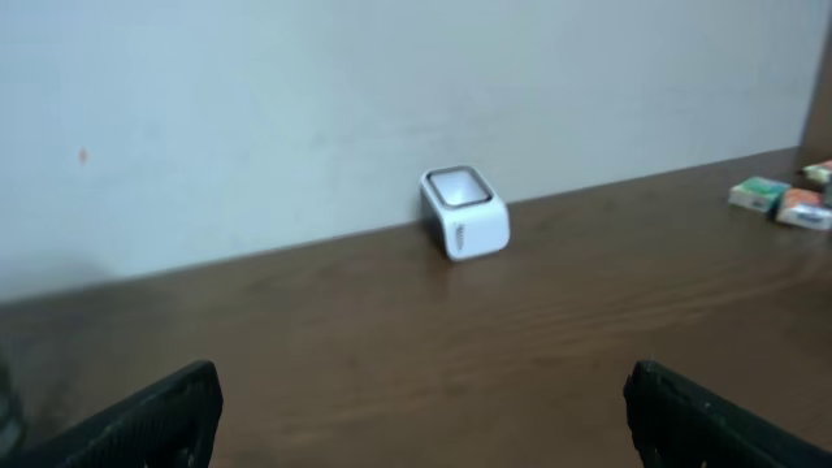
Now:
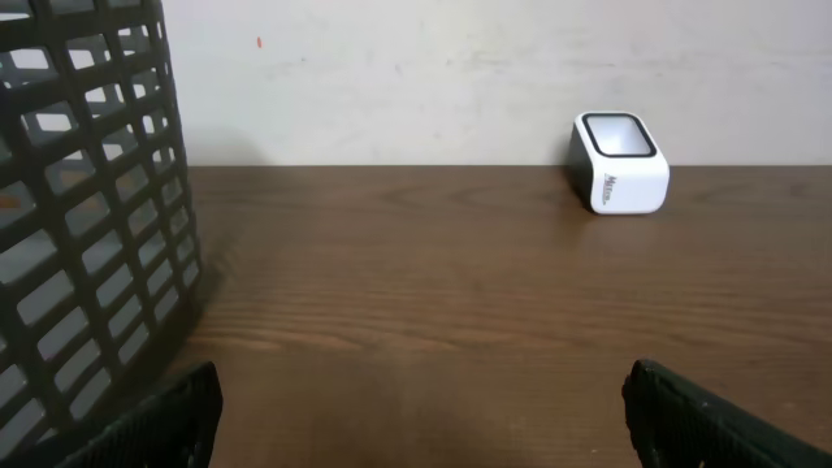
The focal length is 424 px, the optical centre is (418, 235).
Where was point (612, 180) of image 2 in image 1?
[462, 227]
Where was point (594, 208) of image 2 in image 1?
[452, 257]
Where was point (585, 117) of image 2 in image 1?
[429, 176]
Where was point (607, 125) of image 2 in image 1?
[449, 179]
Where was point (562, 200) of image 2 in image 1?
[425, 254]
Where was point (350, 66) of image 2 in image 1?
[191, 164]
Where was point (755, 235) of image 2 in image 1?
[586, 251]
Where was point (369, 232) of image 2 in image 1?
[237, 329]
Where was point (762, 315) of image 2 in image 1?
[600, 320]
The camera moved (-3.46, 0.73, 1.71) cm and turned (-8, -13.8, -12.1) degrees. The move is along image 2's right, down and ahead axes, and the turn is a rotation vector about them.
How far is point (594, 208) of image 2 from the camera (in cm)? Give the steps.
Match in image 1: (452, 257)
Lens distortion: small
With the camera's turn undone = (452, 257) rotated by (8, 13.8, 12.1) degrees = (559, 216)
Disparity in x = 559 - 594 = -35 px
Pixels from centre = 559 - 418 = 141 px
Depth = (focal length * move right - pixels from centre * move ahead) / disparity = (424 * (-3.46) - 141 * 1.71) / (-35) = (-1467.04 - 241.11) / (-35) = -1708.15 / (-35) = 48.8 cm
